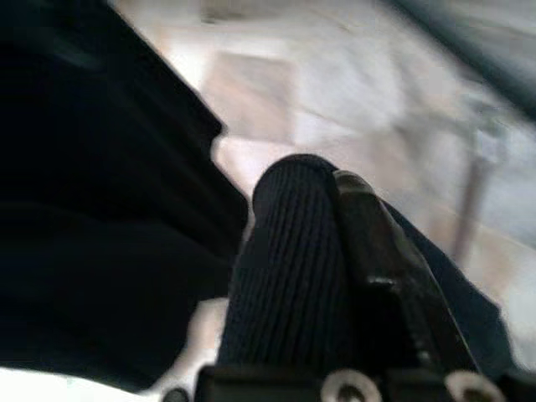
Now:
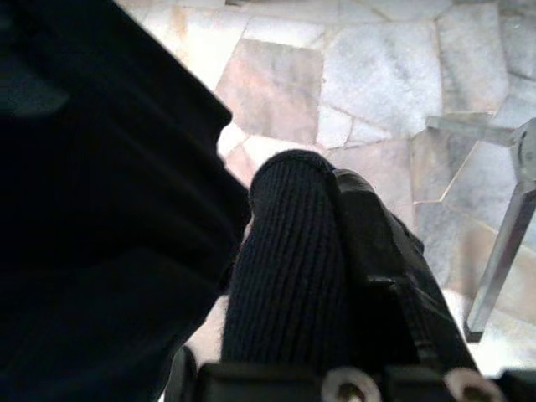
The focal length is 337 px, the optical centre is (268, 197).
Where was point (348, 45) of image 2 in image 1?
[317, 56]
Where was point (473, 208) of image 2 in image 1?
[436, 193]
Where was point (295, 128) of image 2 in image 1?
[271, 129]
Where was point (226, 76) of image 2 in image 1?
[208, 85]
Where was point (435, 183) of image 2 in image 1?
[401, 173]
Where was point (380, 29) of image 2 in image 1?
[345, 42]
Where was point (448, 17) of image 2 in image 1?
[404, 31]
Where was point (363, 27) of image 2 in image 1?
[329, 40]
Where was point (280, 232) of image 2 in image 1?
on the gripper
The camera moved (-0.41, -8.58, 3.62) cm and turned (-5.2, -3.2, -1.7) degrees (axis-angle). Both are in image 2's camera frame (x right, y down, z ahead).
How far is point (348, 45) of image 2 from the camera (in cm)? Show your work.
Same point in image 1: (317, 56)
Lens distortion: small
Corrected for the turn = (317, 56) rotated by (5.2, 3.2, 1.7) degrees = (344, 19)
Disparity in y = 19 - 45 = -26 px
Pixels from centre = 19 - 197 = -178 px
Depth = (focal length * move down - pixels from centre * move ahead) / disparity = (337 * (-8.58) - (-178) * 3.62) / (-26) = (-2891.46 - (-644.36)) / (-26) = -2247.1 / (-26) = 86.4 cm
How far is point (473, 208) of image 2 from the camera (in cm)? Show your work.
Same point in image 1: (436, 193)
Lens distortion: small
Corrected for the turn = (436, 193) rotated by (5.2, 3.2, 1.7) degrees = (462, 167)
Disparity in y = 167 - 208 = -41 px
Pixels from centre = 167 - 197 = -30 px
Depth = (focal length * move down - pixels from centre * move ahead) / disparity = (337 * (-8.58) - (-30) * 3.62) / (-41) = (-2891.46 - (-108.6)) / (-41) = -2782.86 / (-41) = 67.9 cm
